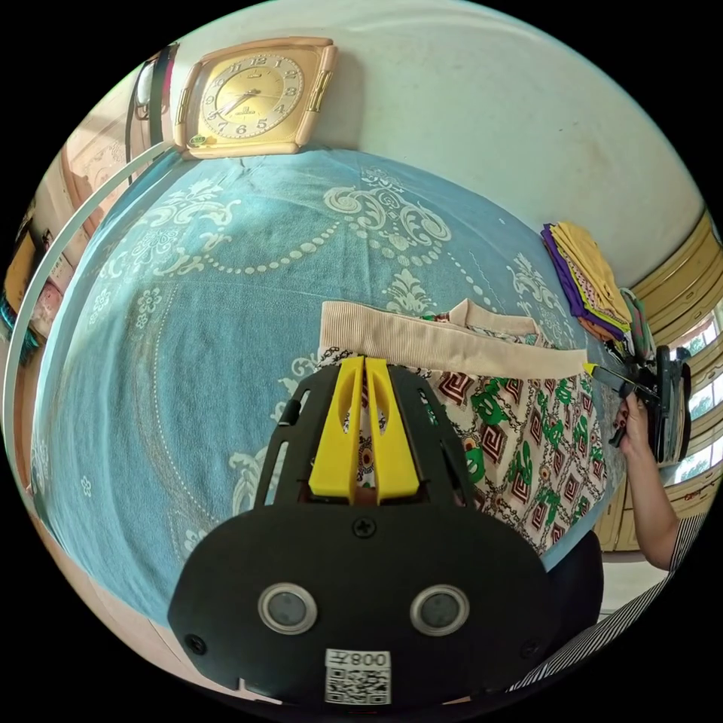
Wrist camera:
How far does the camera sit from point (224, 453)?
(A) 3 inches
(B) 6 inches
(C) 4 inches
(D) 8 inches
Answer: (B)
Depth estimate for point (290, 300), please.
(A) 8 inches
(B) 4 inches
Answer: (A)
Say which is nearer to the lens: point (202, 247) or point (502, 339).
(A) point (502, 339)
(B) point (202, 247)
Answer: (B)
For the log: distance between point (202, 247) and point (547, 419)?
(A) 12 inches
(B) 23 inches
Answer: (B)
What's the depth to point (224, 276)?
(A) 13 inches
(B) 8 inches
Answer: (B)
distance point (224, 276) and point (290, 300)
(A) 4 inches
(B) 7 inches
(C) 2 inches
Answer: (A)
Work out which of point (259, 347) and point (547, 419) is closer to the camera.
(A) point (547, 419)
(B) point (259, 347)
Answer: (B)
